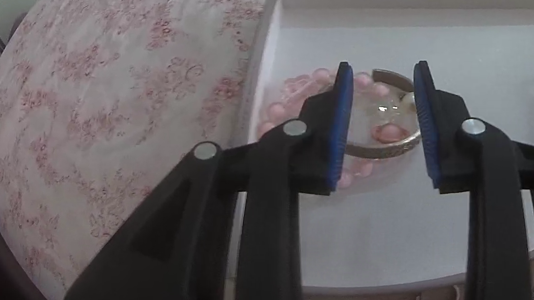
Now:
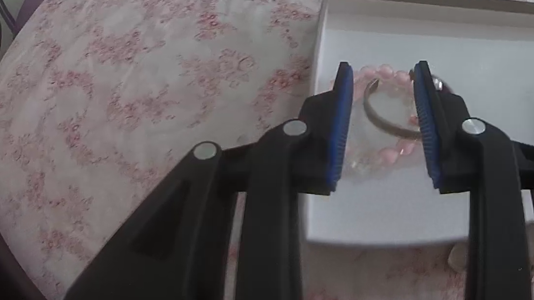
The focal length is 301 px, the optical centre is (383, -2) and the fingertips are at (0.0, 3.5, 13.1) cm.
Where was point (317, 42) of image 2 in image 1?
[264, 43]
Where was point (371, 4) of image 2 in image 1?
out of view
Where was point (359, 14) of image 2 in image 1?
[323, 8]
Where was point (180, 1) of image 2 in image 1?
[137, 10]
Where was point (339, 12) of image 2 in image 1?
[298, 7]
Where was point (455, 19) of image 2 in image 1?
[432, 3]
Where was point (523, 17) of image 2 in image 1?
out of view
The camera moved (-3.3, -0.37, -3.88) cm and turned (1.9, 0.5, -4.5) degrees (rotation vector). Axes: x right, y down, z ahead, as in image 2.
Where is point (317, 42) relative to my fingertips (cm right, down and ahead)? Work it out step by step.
Match in image 1: (264, 43)
Lens distortion: too large to triangulate
Depth by eye ≈ 21.2 cm
Right of the camera ≈ -4.8 cm
Down from the camera ≈ 3.2 cm
From the fingertips = (right, down, depth) - fingertips = (-4.8, 3.2, 21.2) - (0.0, 3.5, 13.1) = (-4.8, -0.3, 8.1) cm
Would the fingertips close on that exact spot? no
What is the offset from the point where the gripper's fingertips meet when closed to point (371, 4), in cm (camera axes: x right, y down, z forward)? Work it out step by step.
Match in image 1: out of view, so can't triangulate
Depth by eye ≈ 27.2 cm
Right of the camera = (x - centre x) * depth / focal length = (371 - 383) * 27.2 / 301 = -1.1 cm
Down from the camera = (y - centre y) * depth / focal length = (4 - (-2)) * 27.2 / 301 = 0.5 cm
From the fingertips = (right, down, depth) - fingertips = (-1.1, 0.5, 27.2) - (0.0, 3.5, 13.1) = (-1.1, -3.0, 14.1) cm
Would the fingertips close on that exact spot? no
